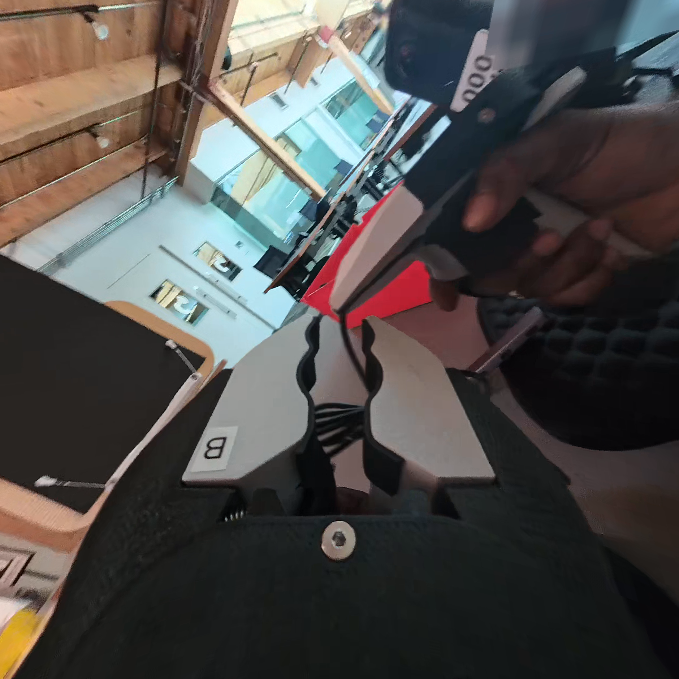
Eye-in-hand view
closer: the point at [524, 406] or the point at [96, 231] ... the point at [524, 406]
shallower of the point at [575, 259] and the point at [230, 482] ... the point at [230, 482]
farther object (the point at [10, 205] | the point at [181, 260]) ... the point at [181, 260]
the point at [278, 649] camera distance ... 4 centimeters
Euclidean distance the point at [96, 231] to the point at [575, 259] ... 537 centimeters
